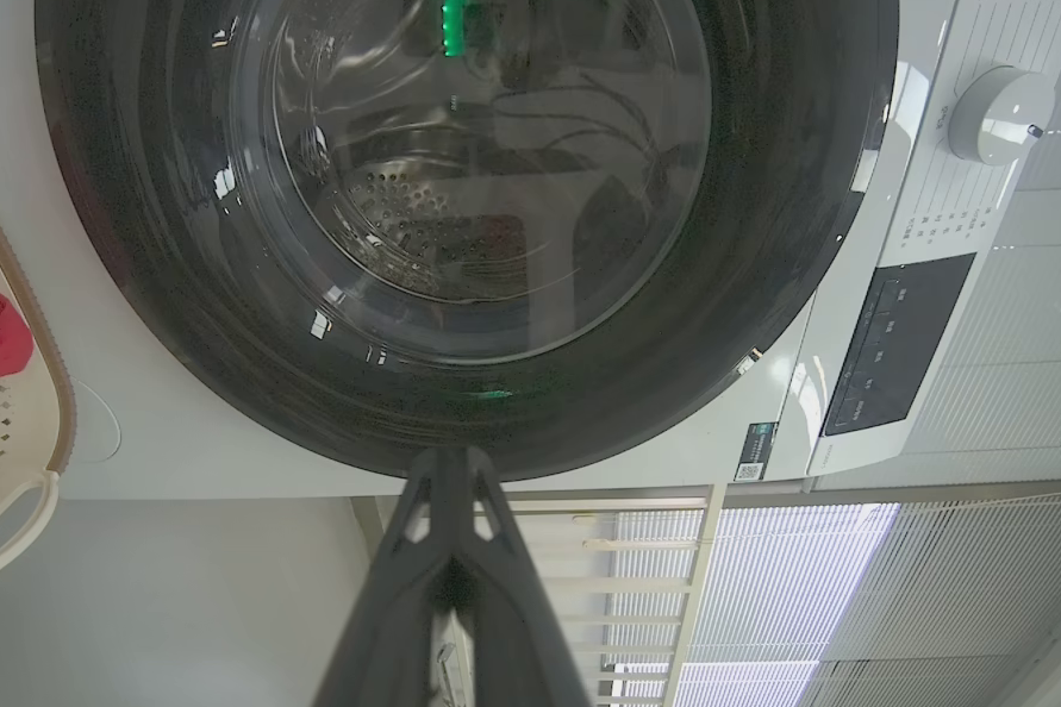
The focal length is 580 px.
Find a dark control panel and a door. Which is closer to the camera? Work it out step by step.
Dark control panel: pixel (890, 348), depth ~ 43.8 cm
Door: pixel (164, 250), depth ~ 38.6 cm
Depths: 38.6 < 43.8
Answer: door
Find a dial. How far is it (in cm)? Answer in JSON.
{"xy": [993, 113], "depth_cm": 33.4}
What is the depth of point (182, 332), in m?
0.41
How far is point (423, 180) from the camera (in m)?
0.43
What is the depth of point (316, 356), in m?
0.44
